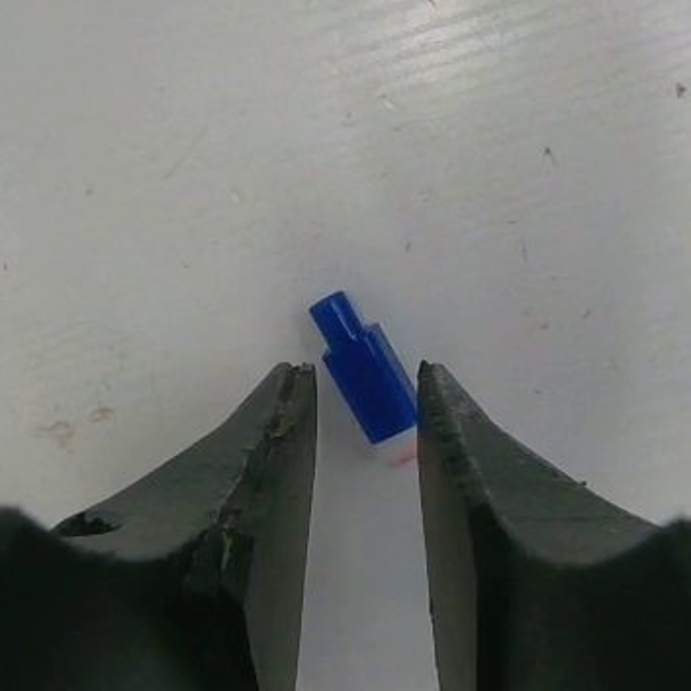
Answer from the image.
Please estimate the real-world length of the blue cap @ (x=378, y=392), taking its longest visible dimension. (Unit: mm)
I'd say 34 mm.

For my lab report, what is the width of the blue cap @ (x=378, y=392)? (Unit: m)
The blue cap @ (x=378, y=392): about 0.014 m.

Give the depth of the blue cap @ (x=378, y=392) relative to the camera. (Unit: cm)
The blue cap @ (x=378, y=392) sits about 16.8 cm away.

